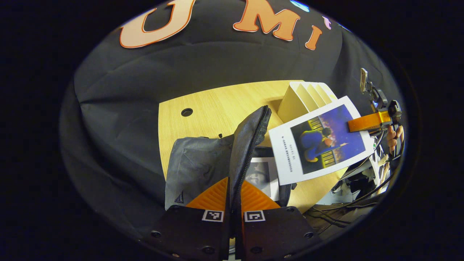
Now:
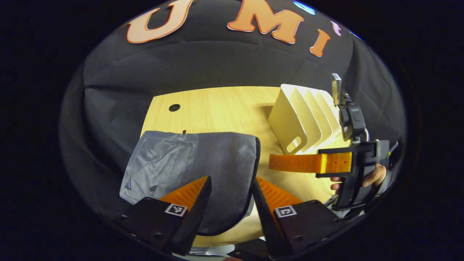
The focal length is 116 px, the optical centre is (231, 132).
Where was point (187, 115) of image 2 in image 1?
[203, 118]
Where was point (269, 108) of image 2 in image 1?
[276, 103]
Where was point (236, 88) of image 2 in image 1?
[241, 86]
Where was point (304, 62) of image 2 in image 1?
[300, 56]
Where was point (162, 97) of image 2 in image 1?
[169, 103]
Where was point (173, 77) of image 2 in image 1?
[179, 81]
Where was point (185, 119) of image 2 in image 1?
[202, 122]
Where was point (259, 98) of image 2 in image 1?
[265, 93]
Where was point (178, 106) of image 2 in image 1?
[190, 110]
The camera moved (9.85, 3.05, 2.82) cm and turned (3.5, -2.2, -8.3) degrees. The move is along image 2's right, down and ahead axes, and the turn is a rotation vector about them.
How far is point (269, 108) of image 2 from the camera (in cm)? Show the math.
In image 1: (276, 103)
Lens distortion: too large to triangulate
Estimated depth ≈ 56.7 cm
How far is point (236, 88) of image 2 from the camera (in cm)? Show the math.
In image 1: (241, 86)
Lens distortion: too large to triangulate
Estimated depth ≈ 65.4 cm
